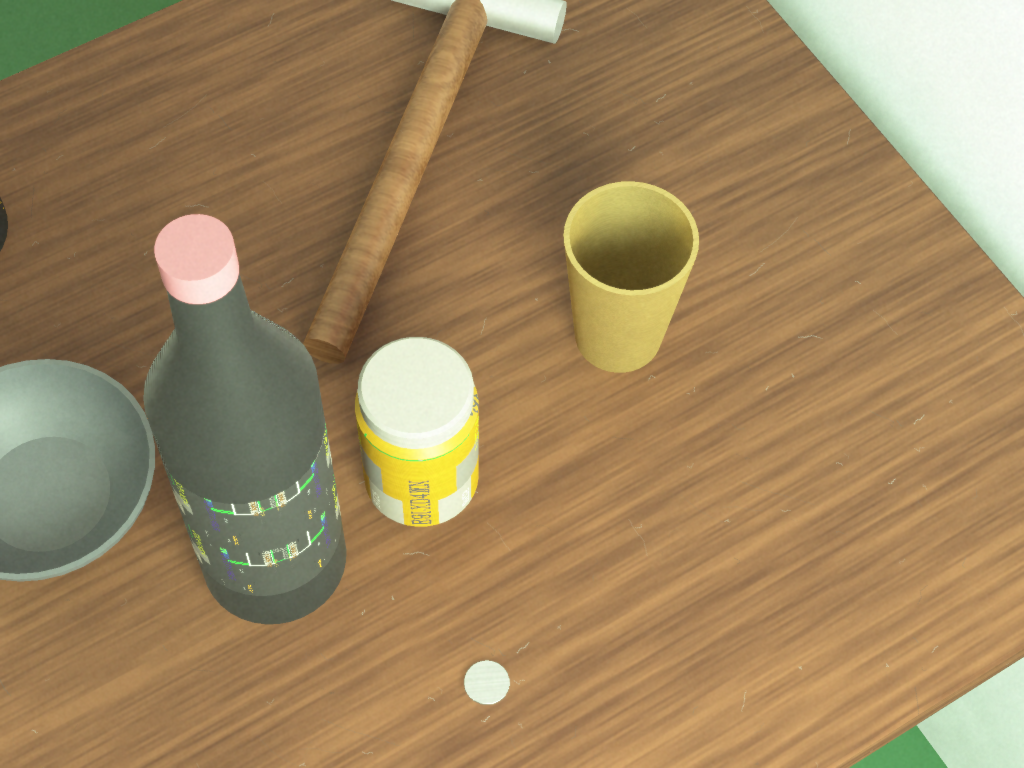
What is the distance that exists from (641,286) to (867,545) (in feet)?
0.62

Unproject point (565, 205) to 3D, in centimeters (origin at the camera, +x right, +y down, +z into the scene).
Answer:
(3.1, -10.5, 105.1)

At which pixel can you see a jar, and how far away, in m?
(418, 431), 0.859 m

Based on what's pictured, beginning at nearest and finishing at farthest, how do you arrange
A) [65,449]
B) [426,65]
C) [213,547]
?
1. [213,547]
2. [65,449]
3. [426,65]

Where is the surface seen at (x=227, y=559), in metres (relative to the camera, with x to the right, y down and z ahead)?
(-0.136, 0.084, 0.853)

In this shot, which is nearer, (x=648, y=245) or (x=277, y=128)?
(x=648, y=245)

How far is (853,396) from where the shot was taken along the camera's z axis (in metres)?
0.99

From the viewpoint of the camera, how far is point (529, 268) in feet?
3.38

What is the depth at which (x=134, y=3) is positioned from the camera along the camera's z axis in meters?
1.94

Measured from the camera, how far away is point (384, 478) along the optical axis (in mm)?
904

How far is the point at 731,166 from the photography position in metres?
1.07

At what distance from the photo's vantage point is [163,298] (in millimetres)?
1016

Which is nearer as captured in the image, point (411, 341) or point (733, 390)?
point (411, 341)

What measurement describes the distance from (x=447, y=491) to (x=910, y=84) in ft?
1.33

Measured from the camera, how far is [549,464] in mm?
970

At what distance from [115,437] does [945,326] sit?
467 millimetres

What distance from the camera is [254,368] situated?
73.6 centimetres

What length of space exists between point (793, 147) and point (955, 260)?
11.9 cm

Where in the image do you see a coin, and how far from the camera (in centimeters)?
[486,682], 90.9 centimeters
